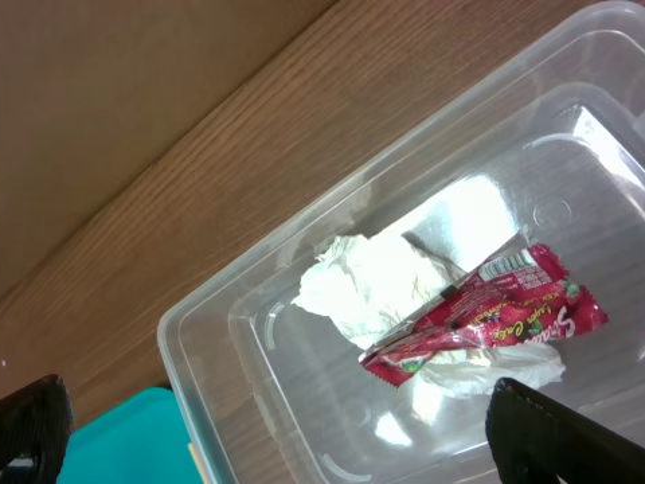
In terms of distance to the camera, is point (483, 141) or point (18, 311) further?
point (18, 311)

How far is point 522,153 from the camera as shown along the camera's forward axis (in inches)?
12.05

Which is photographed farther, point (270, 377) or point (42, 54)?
point (270, 377)

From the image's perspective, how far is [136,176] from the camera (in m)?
0.450

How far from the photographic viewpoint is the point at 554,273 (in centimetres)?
27.1

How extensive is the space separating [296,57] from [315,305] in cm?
21.8

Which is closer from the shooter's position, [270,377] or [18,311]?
[270,377]

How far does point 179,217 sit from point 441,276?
0.262m

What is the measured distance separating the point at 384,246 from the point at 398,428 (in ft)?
0.447

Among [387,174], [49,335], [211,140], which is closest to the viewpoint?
[387,174]

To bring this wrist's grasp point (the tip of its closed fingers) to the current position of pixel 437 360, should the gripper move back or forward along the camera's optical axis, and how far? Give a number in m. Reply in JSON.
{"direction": "forward", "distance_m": 0.186}

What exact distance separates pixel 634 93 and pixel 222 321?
0.326m

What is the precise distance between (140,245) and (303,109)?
0.221 metres

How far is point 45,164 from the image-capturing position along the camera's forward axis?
1.199 feet

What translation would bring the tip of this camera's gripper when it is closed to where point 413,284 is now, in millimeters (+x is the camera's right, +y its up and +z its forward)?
(69, 7, 199)

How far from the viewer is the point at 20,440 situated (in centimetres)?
7.2

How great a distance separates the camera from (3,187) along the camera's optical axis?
0.363 meters

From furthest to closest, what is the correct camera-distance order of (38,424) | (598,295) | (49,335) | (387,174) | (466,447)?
1. (49,335)
2. (466,447)
3. (598,295)
4. (387,174)
5. (38,424)

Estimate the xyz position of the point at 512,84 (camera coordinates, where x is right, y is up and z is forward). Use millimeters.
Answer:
(96, 80, 231)

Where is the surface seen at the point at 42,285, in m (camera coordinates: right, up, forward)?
(-0.348, -0.054, 0.506)

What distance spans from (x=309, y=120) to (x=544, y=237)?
20.0cm

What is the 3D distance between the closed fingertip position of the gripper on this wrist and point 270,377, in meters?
0.287

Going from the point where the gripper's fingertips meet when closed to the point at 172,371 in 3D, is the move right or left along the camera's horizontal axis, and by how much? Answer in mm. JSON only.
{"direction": "left", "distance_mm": 92}

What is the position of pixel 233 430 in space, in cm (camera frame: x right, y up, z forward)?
(-8.0, -16.9, 38.3)

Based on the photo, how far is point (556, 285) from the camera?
26.4cm

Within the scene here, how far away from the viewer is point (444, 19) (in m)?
0.335

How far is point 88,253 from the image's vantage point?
1.560 feet
